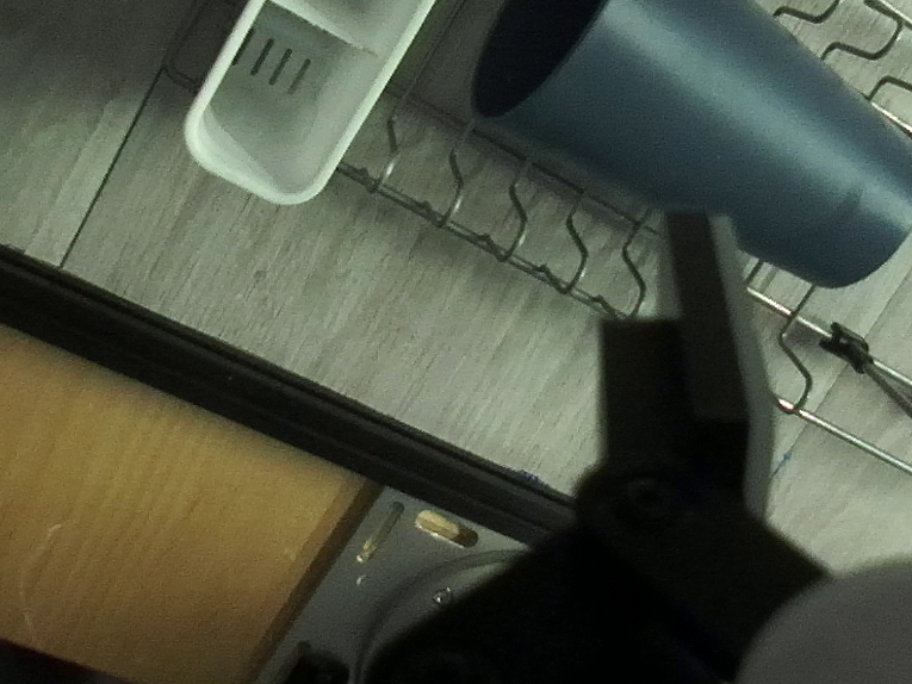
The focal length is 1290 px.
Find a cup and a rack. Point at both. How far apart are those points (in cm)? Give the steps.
Cup: pixel (647, 75), depth ~ 39.5 cm
Rack: pixel (569, 232), depth ~ 51.2 cm
Gap in the image plane ~ 5.1 cm
Depth gap = 51.2 - 39.5 = 11.7 cm
Distance = sqrt(gap in the image plane**2 + depth gap**2) = sqrt(5.1**2 + 11.7**2) = 12.8 cm
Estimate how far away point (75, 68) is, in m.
0.454
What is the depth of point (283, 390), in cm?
50.3
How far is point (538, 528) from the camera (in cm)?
56.1
